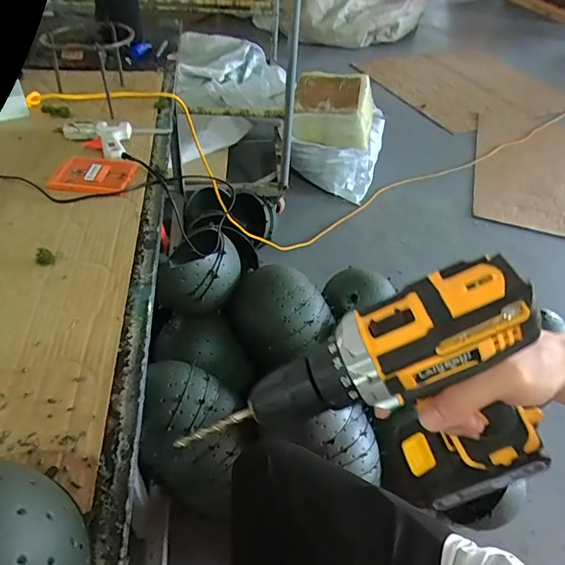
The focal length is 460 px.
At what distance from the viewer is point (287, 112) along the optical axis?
180.7cm

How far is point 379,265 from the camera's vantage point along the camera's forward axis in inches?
72.69

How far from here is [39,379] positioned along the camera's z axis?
486 mm

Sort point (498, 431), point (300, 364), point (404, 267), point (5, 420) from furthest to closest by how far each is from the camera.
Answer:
point (404, 267)
point (5, 420)
point (498, 431)
point (300, 364)

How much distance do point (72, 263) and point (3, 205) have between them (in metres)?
0.20

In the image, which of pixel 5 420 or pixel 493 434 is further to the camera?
pixel 5 420

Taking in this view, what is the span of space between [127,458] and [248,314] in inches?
26.80

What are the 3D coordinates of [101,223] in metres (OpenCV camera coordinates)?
(-0.268, -0.087, 0.678)

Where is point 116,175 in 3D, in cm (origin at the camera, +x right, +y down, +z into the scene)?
(-28.2, -18.2, 77.7)

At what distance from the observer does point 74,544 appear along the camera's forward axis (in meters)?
0.35

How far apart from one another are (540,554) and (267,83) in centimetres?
245.4

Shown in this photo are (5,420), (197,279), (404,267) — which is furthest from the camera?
(404,267)

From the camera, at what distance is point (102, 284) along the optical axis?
59.3 cm

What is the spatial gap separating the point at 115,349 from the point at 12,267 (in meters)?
0.22

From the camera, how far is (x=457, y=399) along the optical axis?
291mm

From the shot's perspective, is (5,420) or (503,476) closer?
(503,476)

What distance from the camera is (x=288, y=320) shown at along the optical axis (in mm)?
1016

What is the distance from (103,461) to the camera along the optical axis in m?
0.43

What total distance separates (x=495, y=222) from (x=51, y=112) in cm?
178.2

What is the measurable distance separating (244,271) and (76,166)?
1.516ft

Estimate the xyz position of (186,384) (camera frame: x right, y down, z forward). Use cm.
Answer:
(-18.5, 19.8, 88.4)

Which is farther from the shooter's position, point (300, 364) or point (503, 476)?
point (503, 476)

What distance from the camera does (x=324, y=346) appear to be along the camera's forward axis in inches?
11.51
